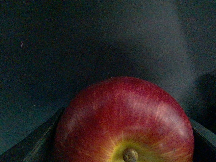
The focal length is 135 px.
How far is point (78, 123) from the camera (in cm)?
6.4
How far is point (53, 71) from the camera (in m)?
0.124
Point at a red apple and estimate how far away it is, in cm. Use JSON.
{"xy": [125, 108], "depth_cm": 6.3}
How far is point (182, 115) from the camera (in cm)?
6.9
